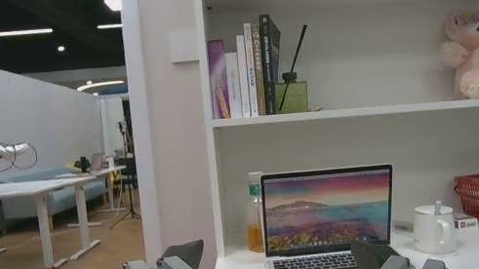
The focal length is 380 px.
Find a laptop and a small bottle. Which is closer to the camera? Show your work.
Laptop: pixel (317, 211), depth ≈ 87.5 cm
Small bottle: pixel (254, 224), depth ≈ 97.7 cm
Comparison: 87.5 < 97.7
Closer to the camera: laptop
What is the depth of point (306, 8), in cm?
115.3
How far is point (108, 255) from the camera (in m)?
3.587
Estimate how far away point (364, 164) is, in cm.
120.1
